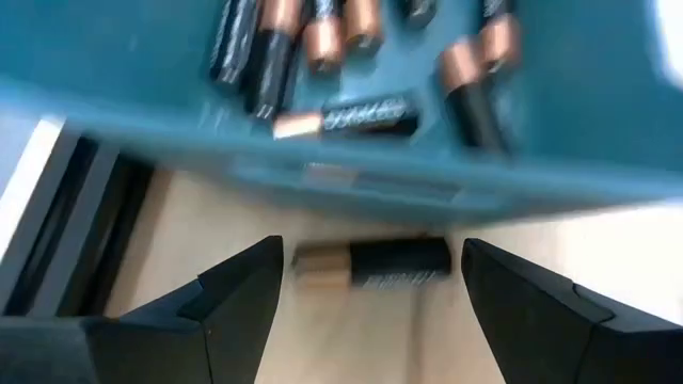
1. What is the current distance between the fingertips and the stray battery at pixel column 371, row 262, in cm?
0.3 centimeters
